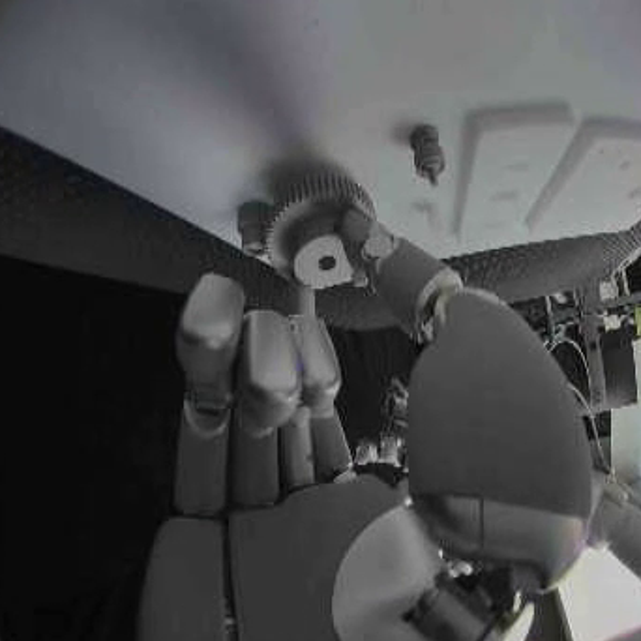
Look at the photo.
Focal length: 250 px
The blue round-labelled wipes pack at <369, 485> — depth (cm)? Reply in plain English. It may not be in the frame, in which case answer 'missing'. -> missing
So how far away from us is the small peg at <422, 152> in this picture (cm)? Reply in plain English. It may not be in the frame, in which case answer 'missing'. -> 9.4 cm, roughly.
